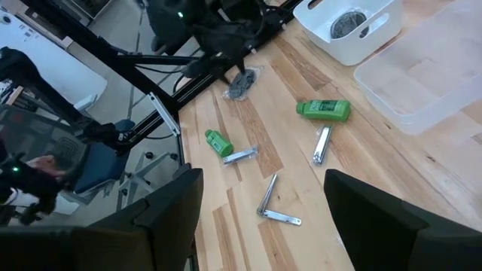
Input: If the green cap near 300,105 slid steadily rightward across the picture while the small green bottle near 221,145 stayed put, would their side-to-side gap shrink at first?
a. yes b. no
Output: b
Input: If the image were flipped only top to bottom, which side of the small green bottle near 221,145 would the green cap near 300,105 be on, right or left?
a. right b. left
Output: a
